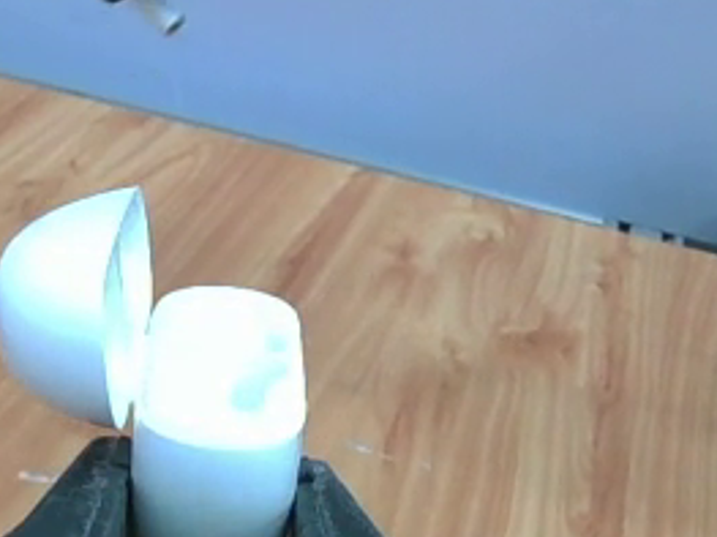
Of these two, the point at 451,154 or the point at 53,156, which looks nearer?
the point at 53,156

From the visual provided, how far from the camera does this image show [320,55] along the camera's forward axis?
0.83 m

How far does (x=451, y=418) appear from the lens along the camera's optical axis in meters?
0.53

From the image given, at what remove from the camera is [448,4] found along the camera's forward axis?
2.584ft

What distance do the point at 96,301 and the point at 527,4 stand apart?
27.59 inches

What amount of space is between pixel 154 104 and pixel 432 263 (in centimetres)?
34.0

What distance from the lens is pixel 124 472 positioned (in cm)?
12.5

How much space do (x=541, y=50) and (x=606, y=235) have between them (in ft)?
0.49

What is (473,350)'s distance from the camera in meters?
0.58

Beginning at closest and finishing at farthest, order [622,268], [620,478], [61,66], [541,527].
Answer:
1. [541,527]
2. [620,478]
3. [622,268]
4. [61,66]

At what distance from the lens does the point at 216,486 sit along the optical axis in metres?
0.12

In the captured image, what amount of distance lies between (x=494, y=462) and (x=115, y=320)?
0.40 metres

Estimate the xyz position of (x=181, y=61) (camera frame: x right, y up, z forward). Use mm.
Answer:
(-144, 167, 862)

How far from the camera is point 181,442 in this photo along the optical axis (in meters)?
0.12

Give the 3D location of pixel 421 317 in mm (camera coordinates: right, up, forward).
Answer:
(33, -28, 600)

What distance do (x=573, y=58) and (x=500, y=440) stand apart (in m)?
0.36

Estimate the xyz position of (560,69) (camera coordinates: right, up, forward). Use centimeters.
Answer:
(14.0, 14.0, 78.9)

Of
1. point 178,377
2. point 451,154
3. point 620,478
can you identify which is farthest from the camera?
point 451,154

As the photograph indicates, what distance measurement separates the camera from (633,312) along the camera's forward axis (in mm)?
642

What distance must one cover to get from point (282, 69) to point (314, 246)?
0.797 ft

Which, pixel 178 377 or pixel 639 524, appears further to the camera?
pixel 639 524

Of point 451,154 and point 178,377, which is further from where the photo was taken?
point 451,154

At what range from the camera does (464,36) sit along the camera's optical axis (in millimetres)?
795
